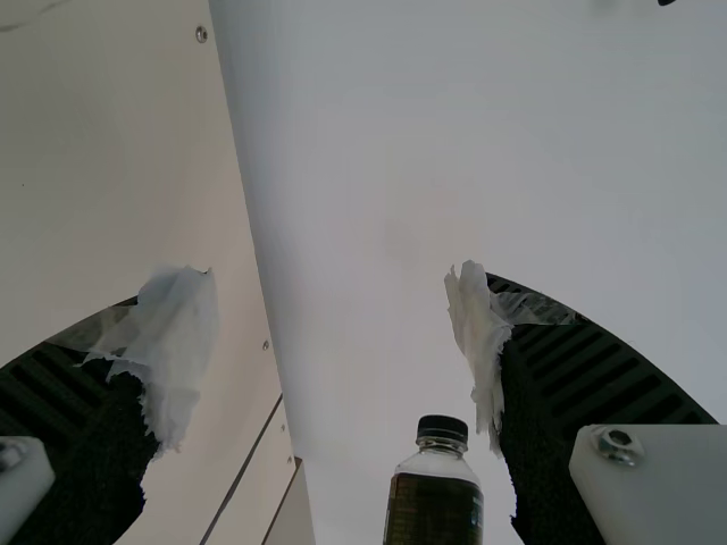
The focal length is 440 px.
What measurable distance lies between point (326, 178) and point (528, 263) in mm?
253

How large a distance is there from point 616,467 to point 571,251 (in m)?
0.459

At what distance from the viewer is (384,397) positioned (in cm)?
72.9

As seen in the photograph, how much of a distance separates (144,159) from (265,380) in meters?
0.426

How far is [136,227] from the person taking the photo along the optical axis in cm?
36.8

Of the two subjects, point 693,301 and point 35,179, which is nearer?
point 35,179

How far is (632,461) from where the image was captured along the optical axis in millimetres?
64

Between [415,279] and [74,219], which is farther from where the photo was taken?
[415,279]

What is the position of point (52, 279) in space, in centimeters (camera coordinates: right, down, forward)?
(-21.7, 1.0, 30.6)

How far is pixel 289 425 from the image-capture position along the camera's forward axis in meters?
0.880

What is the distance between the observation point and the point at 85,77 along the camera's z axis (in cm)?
28.9

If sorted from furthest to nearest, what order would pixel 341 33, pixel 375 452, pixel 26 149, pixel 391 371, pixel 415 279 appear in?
pixel 375 452
pixel 391 371
pixel 415 279
pixel 341 33
pixel 26 149

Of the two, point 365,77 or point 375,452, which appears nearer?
point 365,77

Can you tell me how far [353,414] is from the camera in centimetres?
78.6

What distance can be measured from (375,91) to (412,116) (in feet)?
0.146

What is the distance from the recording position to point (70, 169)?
0.297m

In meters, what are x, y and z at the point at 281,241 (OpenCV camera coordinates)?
(-0.113, -0.033, 0.609)

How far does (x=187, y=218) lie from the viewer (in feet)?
1.410

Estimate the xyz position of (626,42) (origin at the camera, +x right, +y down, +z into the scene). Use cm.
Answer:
(21.5, -18.3, 35.9)

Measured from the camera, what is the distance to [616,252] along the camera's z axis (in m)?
0.466

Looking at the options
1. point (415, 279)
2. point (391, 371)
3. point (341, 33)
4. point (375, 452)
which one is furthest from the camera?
point (375, 452)

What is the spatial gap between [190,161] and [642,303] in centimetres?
50.0

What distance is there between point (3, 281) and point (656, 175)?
525 millimetres
